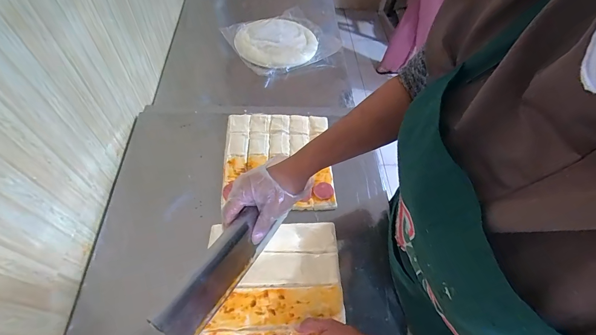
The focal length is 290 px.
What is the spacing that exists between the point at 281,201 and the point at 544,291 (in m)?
0.277

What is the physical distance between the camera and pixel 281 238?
23.01 inches

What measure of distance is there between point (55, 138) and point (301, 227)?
1.478 feet

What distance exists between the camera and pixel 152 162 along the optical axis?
34.97 inches

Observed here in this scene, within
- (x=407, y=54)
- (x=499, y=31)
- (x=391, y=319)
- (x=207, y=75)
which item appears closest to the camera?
(x=499, y=31)

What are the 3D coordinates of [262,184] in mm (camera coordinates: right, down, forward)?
(-48, 23, 393)

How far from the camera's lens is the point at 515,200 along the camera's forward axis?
191mm

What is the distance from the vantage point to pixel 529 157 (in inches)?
7.52

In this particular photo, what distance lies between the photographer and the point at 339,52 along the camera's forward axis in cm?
103.5

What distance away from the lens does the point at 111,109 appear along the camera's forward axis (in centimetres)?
64.3

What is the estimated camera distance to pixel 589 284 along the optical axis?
0.528 ft

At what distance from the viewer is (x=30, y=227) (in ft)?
1.379

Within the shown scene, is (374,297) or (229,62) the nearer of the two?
(374,297)

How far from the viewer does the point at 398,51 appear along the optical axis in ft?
6.594

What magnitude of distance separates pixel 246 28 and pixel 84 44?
611mm

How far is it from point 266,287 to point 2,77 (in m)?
0.487

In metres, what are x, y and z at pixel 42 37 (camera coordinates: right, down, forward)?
(-0.380, -0.193, 0.435)

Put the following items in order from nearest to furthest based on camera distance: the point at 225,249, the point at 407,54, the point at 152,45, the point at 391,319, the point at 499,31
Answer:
the point at 499,31
the point at 225,249
the point at 391,319
the point at 152,45
the point at 407,54

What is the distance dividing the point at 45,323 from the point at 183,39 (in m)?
0.881

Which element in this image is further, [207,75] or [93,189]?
[207,75]

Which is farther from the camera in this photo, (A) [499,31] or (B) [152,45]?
(B) [152,45]

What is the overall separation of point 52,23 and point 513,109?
0.616 meters

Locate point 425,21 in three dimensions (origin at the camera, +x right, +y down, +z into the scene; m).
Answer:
(0.775, -0.887, 1.781)
